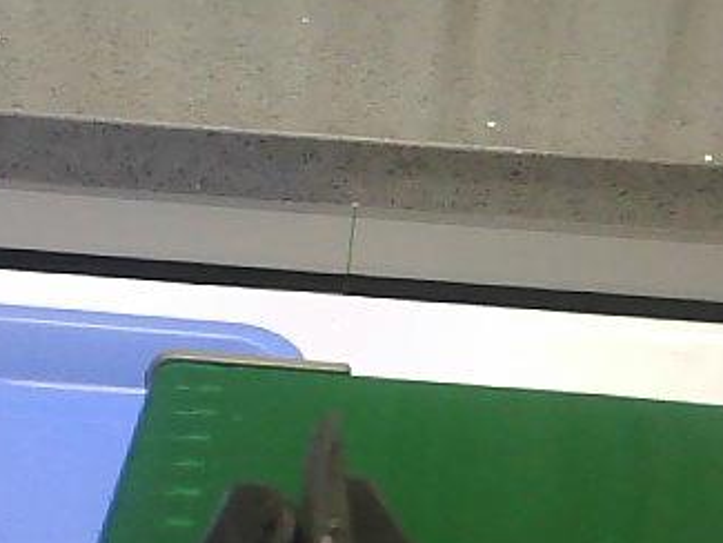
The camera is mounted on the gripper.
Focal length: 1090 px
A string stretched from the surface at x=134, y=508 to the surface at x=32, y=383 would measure 0.175 metres.
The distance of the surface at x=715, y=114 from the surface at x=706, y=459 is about 0.279 metres.
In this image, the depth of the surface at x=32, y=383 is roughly 0.512 metres.
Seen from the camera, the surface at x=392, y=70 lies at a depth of 0.659 metres.
